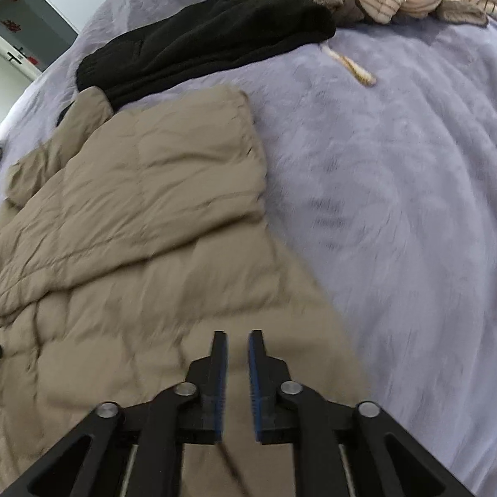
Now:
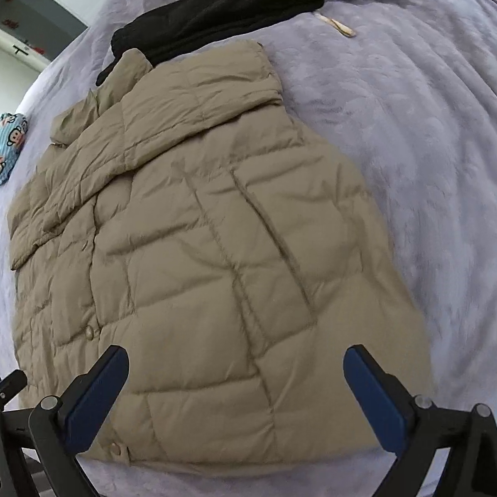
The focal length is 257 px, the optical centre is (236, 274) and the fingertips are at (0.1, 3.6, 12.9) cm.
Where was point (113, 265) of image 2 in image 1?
[54, 414]
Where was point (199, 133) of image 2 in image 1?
[138, 262]
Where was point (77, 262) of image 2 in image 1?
[22, 384]
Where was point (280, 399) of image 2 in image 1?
out of view
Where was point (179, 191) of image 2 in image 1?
[115, 349]
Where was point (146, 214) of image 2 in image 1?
[81, 370]
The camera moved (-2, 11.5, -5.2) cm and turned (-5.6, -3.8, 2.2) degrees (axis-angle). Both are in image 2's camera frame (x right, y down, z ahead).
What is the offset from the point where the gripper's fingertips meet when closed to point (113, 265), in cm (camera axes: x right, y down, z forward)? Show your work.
Same point in image 1: (54, 414)
Lens distortion: too large to triangulate
Depth by eye ≈ 22.5 cm
Right of the camera ≈ -11.7 cm
Down from the camera ≈ -0.9 cm
Offset = (right, down, depth) - fingertips = (-11.7, -0.9, 22.5) - (0.1, 3.6, 12.9) = (-11.8, -4.5, 9.6) cm
Is that point where the fingertips would close? no
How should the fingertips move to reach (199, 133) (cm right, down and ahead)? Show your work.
Same point in image 1: (138, 262)
Lens distortion: too large to triangulate
Depth by eye ≈ 22.9 cm
Right of the camera ≈ -3.7 cm
Down from the camera ≈ -14.3 cm
Offset = (right, down, depth) - fingertips = (-3.7, -14.3, 22.9) - (0.1, 3.6, 12.9) = (-3.8, -17.9, 10.0) cm
Is that point where the fingertips would close? no
